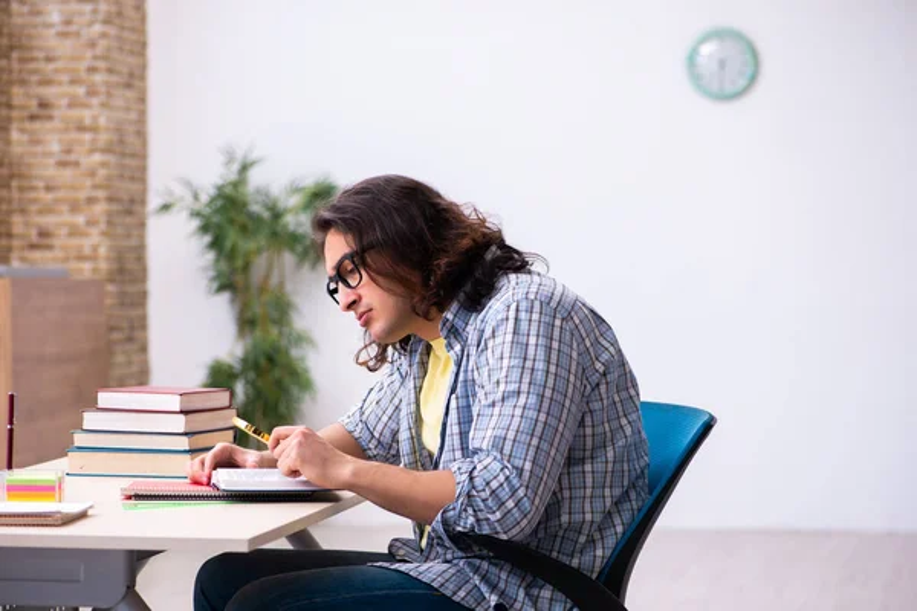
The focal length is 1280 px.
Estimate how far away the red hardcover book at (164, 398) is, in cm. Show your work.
Endpoints: (96, 396), (231, 401)
True size ≈ 28.1 cm
Size in the image = √((231 - 96)² + (401 - 396)²) = 135 px
Distance from the camera = focal length × true size / size in the image = 1280 × 28.1 / 135 = 266.4 cm
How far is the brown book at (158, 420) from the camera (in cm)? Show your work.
Endpoints: (82, 421), (232, 420)
True size ≈ 31.2 cm
Size in the image = √((232 - 82)² + (421 - 420)²) = 150 px
Distance from the camera = focal length × true size / size in the image = 1280 × 31.2 / 150 = 266.2 cm
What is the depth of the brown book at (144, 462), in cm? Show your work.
Endpoints: (68, 453), (206, 453)
True size ≈ 28.6 cm
Size in the image = 206 - 68 = 138 px
Distance from the camera = focal length × true size / size in the image = 1280 × 28.6 / 138 = 265.3 cm
